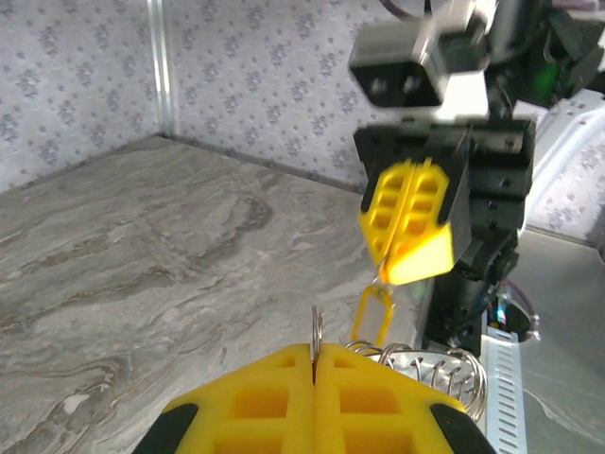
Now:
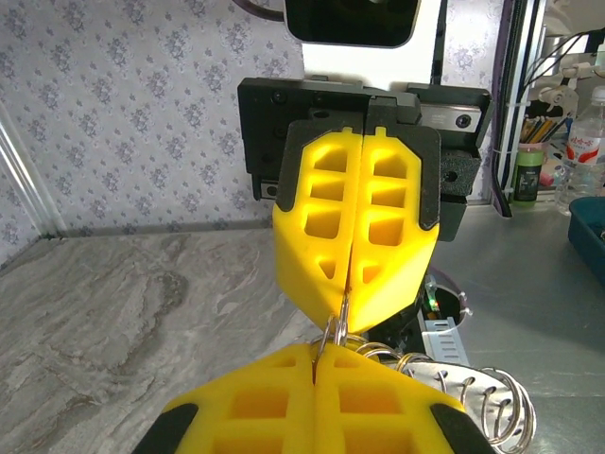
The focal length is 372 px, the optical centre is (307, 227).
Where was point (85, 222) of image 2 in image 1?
[196, 134]
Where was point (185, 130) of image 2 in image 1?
[315, 76]
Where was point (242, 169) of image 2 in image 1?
[353, 130]
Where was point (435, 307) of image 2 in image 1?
[501, 319]
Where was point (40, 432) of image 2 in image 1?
[124, 281]
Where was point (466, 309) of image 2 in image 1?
[535, 332]
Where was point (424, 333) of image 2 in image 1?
[484, 336]
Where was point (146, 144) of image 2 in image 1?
[275, 78]
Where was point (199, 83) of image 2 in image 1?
[344, 35]
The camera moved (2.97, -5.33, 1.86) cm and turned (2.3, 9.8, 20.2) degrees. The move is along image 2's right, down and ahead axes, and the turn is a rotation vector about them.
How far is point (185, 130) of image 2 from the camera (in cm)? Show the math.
Match in image 1: (315, 76)
Lens distortion: small
With the camera's turn undone = (315, 76) rotated by (-2.3, -9.8, -20.2) degrees = (202, 107)
Parallax in y = 107 − 130 = -23 px
Pixels from centre = 107 − 227 = -120 px
Depth = (focal length × move down − pixels from centre × move ahead) / parallax = (372 × (-5.33) − (-120) × 1.86) / (-23) = (-1982.76 − (-223.2)) / (-23) = -1759.56 / (-23) = 76.5 cm
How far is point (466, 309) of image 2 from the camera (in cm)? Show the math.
Match in image 1: (535, 332)
Lens distortion: small
With the camera's turn undone = (535, 332) rotated by (-2.3, -9.8, -20.2) degrees = (479, 270)
Parallax in y = 270 − 309 = -39 px
Pixels from centre = 270 − 227 = 43 px
Depth = (focal length × move down − pixels from centre × move ahead) / parallax = (372 × (-5.33) − 43 × 1.86) / (-39) = (-1982.76 − 79.98) / (-39) = -2062.74 / (-39) = 52.9 cm
